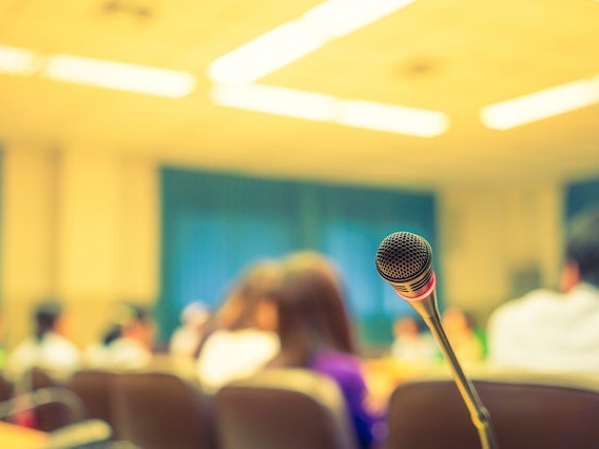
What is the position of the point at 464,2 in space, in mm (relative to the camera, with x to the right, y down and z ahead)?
(307, -413, 1343)

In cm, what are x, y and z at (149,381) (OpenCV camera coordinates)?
(-45, 47, 217)

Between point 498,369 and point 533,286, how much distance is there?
8816 millimetres

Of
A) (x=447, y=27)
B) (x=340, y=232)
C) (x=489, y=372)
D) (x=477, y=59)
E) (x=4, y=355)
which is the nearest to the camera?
(x=489, y=372)

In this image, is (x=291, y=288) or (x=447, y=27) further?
(x=291, y=288)

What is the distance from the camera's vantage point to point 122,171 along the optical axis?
298 inches

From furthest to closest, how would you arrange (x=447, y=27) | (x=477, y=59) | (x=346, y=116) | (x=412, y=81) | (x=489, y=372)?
1. (x=346, y=116)
2. (x=412, y=81)
3. (x=477, y=59)
4. (x=447, y=27)
5. (x=489, y=372)

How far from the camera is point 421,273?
654 mm

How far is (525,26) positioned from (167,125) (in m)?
5.04

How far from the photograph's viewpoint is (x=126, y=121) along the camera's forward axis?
6199 mm

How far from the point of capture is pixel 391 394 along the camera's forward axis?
121 cm

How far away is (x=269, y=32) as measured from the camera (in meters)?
2.57

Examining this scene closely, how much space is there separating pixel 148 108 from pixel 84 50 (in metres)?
1.52

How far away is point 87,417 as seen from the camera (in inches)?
110

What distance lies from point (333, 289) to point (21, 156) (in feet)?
18.9

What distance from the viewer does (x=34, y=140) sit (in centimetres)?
689

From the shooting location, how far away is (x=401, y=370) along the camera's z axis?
3787mm

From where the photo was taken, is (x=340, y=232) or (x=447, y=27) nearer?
(x=447, y=27)

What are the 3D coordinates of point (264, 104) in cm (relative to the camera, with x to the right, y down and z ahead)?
(-28, -94, 564)

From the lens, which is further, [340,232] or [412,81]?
[340,232]

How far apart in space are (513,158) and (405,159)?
3.83m

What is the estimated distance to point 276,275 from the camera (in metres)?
2.44

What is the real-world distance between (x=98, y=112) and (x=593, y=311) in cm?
508
